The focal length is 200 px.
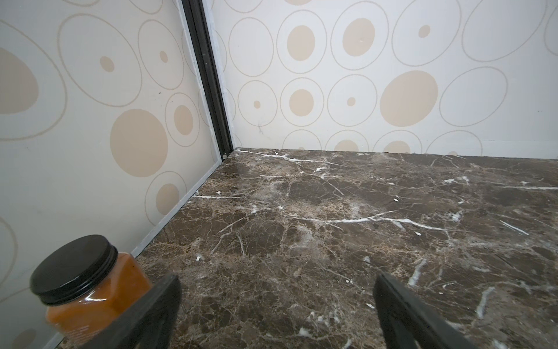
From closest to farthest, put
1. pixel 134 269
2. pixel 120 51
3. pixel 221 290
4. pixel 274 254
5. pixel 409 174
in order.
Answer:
pixel 134 269
pixel 221 290
pixel 274 254
pixel 120 51
pixel 409 174

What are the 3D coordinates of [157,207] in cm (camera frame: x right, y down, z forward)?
(-22.4, 5.8, 37.0)

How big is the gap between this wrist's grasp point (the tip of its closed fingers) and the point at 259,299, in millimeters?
132

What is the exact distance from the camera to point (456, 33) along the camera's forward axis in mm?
346

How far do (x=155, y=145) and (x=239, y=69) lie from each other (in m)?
0.250

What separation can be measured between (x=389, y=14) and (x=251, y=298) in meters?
0.482

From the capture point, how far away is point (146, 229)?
348 millimetres

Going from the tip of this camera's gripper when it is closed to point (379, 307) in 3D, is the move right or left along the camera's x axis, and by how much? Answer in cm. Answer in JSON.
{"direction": "right", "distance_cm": 4.9}

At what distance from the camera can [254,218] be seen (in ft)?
0.988

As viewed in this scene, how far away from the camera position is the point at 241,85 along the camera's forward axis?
48.1 cm

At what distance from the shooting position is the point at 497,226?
0.824 ft

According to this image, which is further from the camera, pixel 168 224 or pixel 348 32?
pixel 348 32

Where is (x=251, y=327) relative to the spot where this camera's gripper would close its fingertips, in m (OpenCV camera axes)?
(-0.024, 0.085, 0.090)

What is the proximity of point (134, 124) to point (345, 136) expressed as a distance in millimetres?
430

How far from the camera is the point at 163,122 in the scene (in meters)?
0.373

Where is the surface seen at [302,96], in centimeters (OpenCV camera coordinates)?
(6.1, -17.1, 45.8)

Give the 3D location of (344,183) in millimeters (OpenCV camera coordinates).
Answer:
(124, 15, 354)

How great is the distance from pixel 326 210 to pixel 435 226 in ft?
0.465

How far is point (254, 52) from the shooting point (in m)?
0.437

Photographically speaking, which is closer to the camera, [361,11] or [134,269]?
[134,269]

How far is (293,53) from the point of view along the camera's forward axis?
0.421 metres

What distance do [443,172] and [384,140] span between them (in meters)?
0.136

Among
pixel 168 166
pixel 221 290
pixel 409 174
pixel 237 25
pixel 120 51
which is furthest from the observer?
pixel 237 25

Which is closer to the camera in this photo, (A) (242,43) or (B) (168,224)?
(B) (168,224)

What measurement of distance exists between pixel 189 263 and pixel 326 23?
0.456 m

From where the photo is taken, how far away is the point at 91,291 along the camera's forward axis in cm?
13.1

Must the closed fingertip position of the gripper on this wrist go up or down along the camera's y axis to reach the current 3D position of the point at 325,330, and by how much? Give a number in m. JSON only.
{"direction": "down", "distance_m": 0.082}
